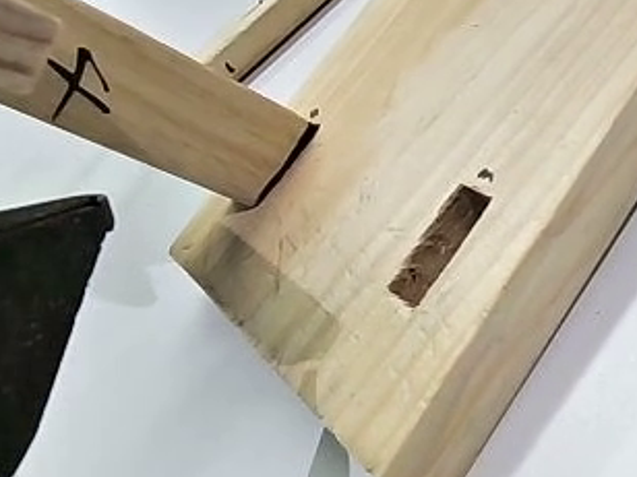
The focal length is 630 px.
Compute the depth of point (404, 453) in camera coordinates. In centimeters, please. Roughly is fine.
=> 14
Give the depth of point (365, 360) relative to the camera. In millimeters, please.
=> 152
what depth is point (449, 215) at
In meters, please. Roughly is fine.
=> 0.16
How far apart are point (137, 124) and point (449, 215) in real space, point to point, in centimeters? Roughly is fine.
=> 10
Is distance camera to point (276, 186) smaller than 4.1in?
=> No
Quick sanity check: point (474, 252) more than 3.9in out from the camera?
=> Yes
